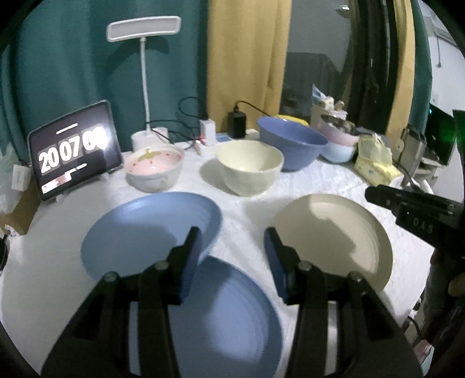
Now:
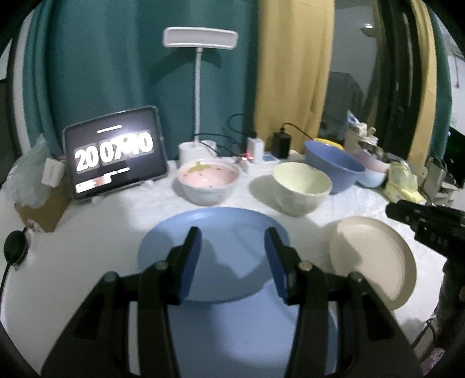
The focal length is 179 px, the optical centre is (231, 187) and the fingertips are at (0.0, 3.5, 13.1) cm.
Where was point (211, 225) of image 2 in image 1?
[152, 212]
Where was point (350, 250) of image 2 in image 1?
[313, 230]
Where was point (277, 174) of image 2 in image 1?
[224, 154]
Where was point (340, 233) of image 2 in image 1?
[299, 213]
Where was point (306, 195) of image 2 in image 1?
[254, 173]
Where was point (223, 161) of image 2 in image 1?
[173, 146]
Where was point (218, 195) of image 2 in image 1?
[161, 181]
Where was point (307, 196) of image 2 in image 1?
[254, 174]
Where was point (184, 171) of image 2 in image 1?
[133, 160]
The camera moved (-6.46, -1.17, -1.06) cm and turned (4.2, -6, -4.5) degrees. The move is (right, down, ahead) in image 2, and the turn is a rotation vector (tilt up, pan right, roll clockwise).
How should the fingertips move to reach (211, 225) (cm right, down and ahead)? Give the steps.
Same point in image 1: (152, 212)
Lens distortion: too large to triangulate
Depth by eye ≈ 28.2 cm
Right of the camera = (x − centre x) × depth ÷ focal length = (211 − 231) × 28.2 ÷ 179 = -3.2 cm
Down from the camera = (y − centre y) × depth ÷ focal length = (225 − 187) × 28.2 ÷ 179 = 6.0 cm
From the fingertips = (right, down, depth) − fingertips = (-3.2, 6.0, 28.2) − (0.0, 3.5, 13.1) = (-3.2, 2.5, 15.1) cm
Between the fingers? no
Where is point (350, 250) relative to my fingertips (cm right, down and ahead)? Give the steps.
Same point in image 1: (313, 230)
Lens distortion: too large to triangulate
Depth by eye ≈ 24.2 cm
Right of the camera ≈ 20.5 cm
Down from the camera ≈ 10.8 cm
From the fingertips = (right, down, depth) − fingertips = (20.5, 10.8, 24.2) − (0.0, 3.5, 13.1) = (20.5, 7.3, 11.1) cm
Between the fingers? no
